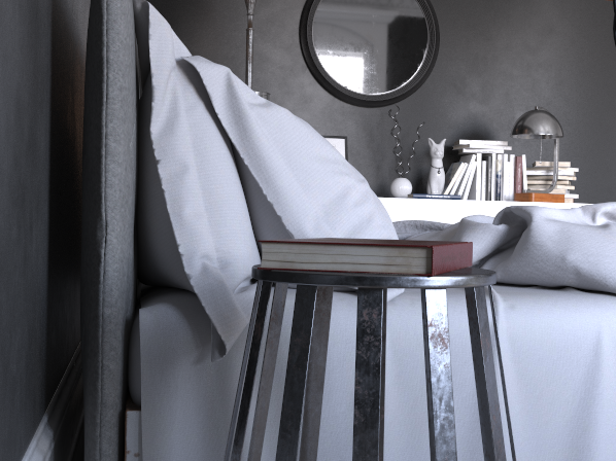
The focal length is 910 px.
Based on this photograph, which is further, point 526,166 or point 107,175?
point 526,166

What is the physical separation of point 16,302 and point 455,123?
15.8 feet

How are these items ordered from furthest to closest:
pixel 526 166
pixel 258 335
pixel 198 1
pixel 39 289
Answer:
pixel 526 166 > pixel 198 1 > pixel 39 289 > pixel 258 335

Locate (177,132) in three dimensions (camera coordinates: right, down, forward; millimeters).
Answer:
(-279, -212, 1990)

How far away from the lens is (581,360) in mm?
2041

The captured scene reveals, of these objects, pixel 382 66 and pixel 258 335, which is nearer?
pixel 258 335

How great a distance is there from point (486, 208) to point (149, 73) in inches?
142

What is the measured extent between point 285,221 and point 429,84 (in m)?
4.10

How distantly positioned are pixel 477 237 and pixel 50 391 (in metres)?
1.15

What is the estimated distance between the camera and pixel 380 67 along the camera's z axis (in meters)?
5.88

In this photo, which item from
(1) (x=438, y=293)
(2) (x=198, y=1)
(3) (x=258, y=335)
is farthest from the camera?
(2) (x=198, y=1)

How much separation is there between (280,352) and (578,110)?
477cm

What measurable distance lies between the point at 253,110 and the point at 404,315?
0.57m

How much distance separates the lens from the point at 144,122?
2045 millimetres

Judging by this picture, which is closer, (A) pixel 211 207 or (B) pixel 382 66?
(A) pixel 211 207

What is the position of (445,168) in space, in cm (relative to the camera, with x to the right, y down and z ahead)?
(91, -41, 600)

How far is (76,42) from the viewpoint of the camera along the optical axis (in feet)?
8.71

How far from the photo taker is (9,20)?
136 cm

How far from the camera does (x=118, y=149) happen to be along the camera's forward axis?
1863 millimetres

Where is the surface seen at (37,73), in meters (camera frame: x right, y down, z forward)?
(-0.49, -0.29, 1.71)

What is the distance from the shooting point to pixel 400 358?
1965mm

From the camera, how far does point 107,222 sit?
184 centimetres

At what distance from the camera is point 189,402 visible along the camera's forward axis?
1.89 meters
